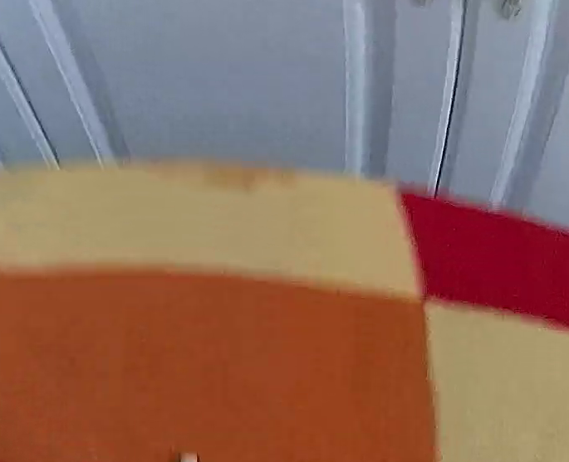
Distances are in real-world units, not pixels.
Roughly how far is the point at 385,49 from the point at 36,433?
423 millimetres

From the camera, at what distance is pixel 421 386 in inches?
7.57

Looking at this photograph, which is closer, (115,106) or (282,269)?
(282,269)

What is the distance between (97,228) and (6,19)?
0.349m

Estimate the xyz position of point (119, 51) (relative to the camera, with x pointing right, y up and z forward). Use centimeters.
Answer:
(-15.1, 19.2, 48.2)

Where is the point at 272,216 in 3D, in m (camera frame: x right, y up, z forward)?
(-0.006, 0.007, 0.255)

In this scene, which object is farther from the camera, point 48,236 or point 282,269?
point 48,236

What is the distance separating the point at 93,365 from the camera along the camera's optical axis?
0.656 ft

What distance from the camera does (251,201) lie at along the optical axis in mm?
262

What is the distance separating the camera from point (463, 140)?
0.509m

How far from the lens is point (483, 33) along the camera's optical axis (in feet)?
1.364

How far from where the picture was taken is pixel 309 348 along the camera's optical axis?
0.670ft

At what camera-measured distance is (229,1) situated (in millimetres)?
435

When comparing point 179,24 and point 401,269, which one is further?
point 179,24

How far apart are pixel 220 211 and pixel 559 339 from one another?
0.174m

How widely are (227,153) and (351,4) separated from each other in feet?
0.760

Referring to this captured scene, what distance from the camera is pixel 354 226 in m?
0.250

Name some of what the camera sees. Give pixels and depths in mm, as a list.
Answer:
- mat (523, 432): 179 mm
- cloth (260, 445): 176 mm
